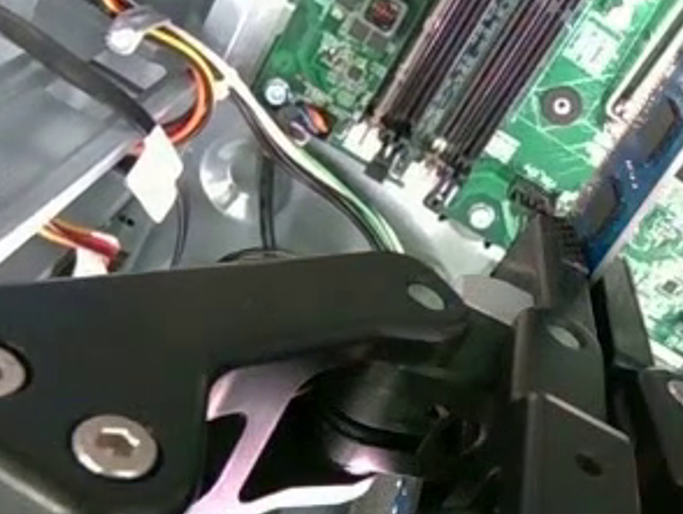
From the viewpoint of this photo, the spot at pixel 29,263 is 25.8 centimeters away.
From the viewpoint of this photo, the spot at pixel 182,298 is 9.6 centimeters away.
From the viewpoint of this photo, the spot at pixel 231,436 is 9.7 centimeters away.
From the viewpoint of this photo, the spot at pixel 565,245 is 15.5 centimeters away.
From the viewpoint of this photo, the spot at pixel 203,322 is 9.4 centimeters away.
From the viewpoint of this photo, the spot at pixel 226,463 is 9.6 centimeters away.
